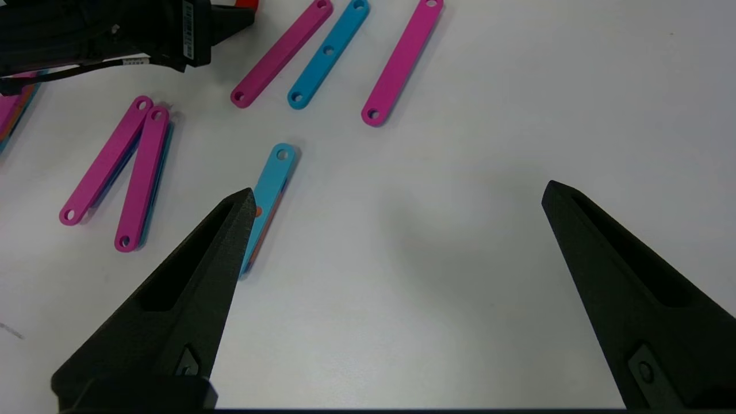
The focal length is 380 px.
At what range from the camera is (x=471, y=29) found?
319 millimetres

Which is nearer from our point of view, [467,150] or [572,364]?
[572,364]

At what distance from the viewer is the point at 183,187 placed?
320 mm

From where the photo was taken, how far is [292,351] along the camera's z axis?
27.7 cm

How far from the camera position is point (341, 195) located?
30.0cm

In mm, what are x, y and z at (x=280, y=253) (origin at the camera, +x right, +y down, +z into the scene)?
(-71, 33, 295)

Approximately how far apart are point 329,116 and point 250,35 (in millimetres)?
118

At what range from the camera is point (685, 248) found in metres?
0.259

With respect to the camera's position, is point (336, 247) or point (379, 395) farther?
point (336, 247)

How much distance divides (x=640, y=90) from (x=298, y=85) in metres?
0.273

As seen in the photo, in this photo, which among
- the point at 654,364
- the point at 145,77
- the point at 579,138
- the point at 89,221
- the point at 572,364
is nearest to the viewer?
the point at 654,364

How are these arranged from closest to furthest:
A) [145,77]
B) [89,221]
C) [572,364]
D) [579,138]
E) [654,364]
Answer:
[654,364]
[572,364]
[579,138]
[89,221]
[145,77]

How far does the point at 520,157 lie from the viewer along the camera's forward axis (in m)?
0.289

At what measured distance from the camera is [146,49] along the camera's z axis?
26.2 centimetres

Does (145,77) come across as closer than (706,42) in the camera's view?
No

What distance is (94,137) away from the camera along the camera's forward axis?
1.130 ft

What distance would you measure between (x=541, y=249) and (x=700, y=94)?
173 millimetres

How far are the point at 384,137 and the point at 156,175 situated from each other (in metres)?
0.200

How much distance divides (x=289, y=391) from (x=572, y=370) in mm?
197

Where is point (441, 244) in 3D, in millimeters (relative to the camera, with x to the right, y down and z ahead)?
(53, 24, 281)

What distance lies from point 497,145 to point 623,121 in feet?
0.316

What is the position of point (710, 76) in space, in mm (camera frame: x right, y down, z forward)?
(260, -104, 284)

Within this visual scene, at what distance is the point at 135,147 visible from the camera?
13.15 inches
